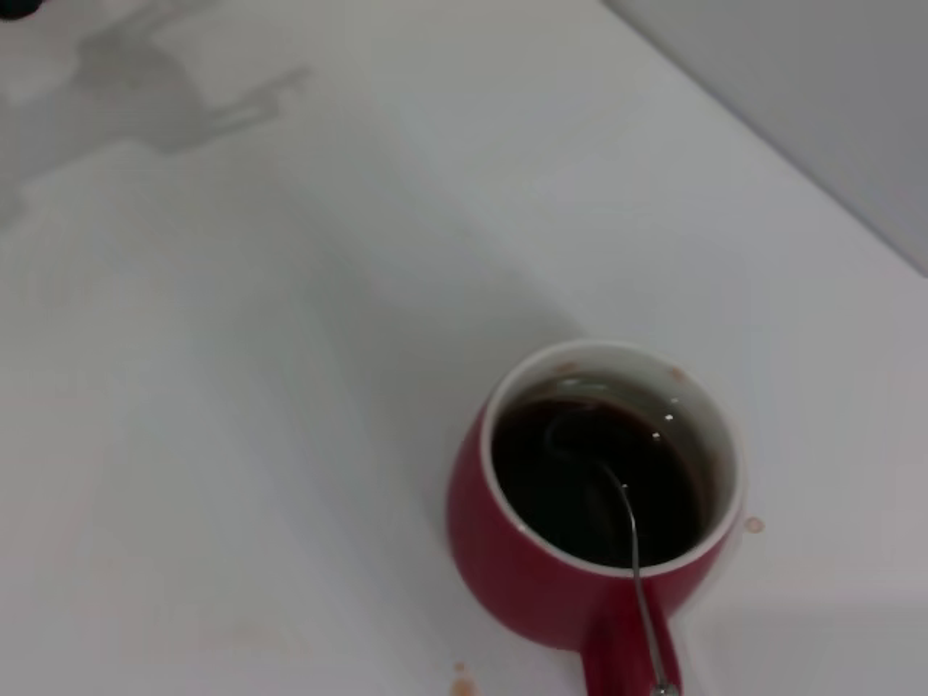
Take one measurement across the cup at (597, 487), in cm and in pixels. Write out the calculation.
True span ≈ 10.3 cm
Edge pixels: (543, 642), (646, 351)
Span in the image = √((646 − 543)² + (642 − 351)²) = 309 px
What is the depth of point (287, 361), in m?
0.36
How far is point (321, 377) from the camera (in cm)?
36.3
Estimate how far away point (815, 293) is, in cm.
41.0
